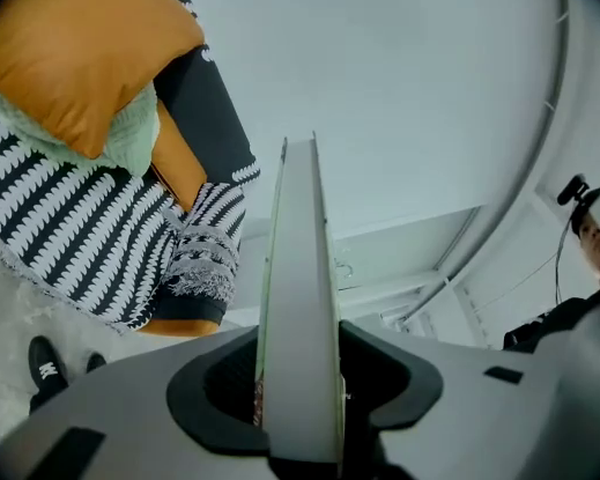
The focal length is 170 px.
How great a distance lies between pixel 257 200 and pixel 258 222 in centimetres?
17.0

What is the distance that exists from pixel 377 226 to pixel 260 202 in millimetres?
812

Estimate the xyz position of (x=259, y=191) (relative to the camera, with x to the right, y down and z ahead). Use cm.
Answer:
(-20.9, -25.1, 87.5)

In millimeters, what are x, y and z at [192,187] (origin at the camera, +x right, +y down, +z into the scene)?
(-373, -182, 544)

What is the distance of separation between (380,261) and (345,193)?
129.3cm

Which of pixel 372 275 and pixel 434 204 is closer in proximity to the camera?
pixel 434 204

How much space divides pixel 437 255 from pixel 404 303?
1.563m

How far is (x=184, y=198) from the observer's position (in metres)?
0.523

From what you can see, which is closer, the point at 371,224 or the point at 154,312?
the point at 154,312

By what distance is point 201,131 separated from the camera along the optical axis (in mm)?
518

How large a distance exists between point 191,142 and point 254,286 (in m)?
0.733

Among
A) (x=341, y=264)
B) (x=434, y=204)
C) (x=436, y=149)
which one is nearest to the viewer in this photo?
(x=436, y=149)

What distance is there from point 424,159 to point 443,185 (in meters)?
0.307

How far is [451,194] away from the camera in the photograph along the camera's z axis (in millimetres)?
990

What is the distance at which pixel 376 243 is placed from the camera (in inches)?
61.69

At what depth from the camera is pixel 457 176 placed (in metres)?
0.870

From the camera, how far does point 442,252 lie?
76.91 inches

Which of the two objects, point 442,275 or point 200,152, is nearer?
point 200,152

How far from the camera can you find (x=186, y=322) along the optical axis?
1.231 ft

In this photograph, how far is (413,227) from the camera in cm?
142.9

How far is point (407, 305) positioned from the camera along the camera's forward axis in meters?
3.460

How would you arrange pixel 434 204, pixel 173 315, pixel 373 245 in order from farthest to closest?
pixel 373 245 > pixel 434 204 > pixel 173 315

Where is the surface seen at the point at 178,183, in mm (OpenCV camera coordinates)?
(-394, -185, 492)
